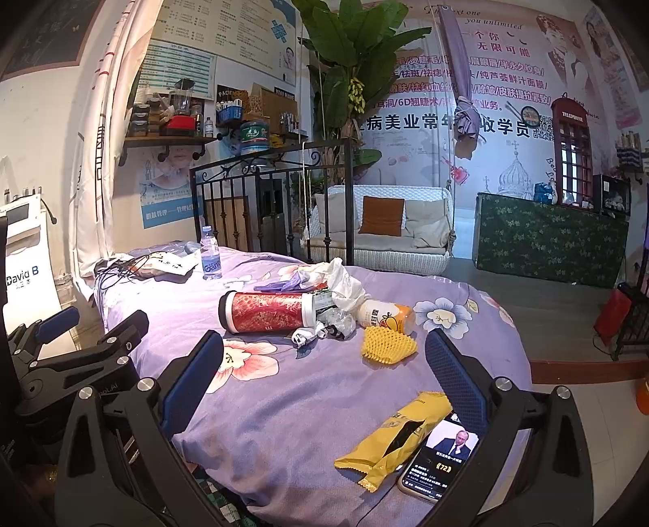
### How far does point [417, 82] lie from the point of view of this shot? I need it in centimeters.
About 209.0 centimeters.

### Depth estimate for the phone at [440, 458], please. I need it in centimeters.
Close to 17.0 centimeters.

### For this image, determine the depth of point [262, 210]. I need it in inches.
71.0 inches.

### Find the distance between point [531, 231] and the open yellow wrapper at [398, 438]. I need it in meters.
Close to 2.330 meters.

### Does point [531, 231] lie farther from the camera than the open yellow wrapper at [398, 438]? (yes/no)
Yes.

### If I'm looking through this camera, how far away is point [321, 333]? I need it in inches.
Around 18.2 inches.

